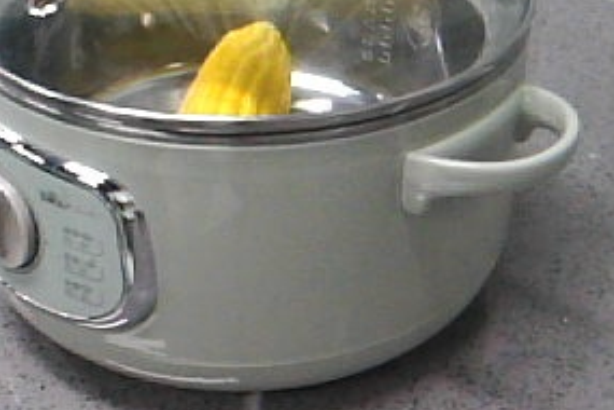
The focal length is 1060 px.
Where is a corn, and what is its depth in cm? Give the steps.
Pixel: (244, 78)
Endpoints: (201, 69), (289, 69)
Apparent size = 289 - 201 = 88 px
Actual size ≈ 4.0 cm
Depth = focal length × actual size / apparent size = 1060 × 4.0 / 88 = 48.2 cm
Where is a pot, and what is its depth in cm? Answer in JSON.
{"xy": [287, 251], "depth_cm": 37.3}
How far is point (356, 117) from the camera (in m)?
0.354
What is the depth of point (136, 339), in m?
0.398
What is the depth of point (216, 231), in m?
0.366
